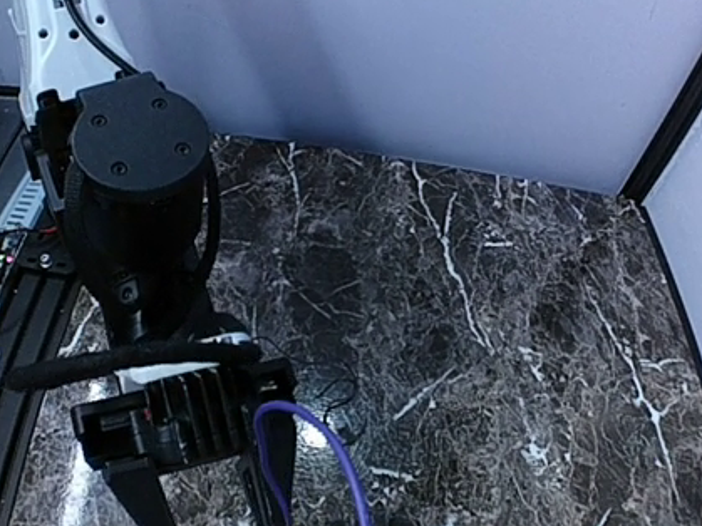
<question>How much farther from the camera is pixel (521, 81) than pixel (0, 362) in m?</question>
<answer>0.240</answer>
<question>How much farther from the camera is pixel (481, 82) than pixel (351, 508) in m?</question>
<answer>0.263</answer>
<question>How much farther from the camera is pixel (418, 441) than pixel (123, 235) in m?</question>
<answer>0.272</answer>
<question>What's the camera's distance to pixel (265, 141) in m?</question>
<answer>0.725</answer>
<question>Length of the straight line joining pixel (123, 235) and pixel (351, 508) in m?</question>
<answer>0.324</answer>
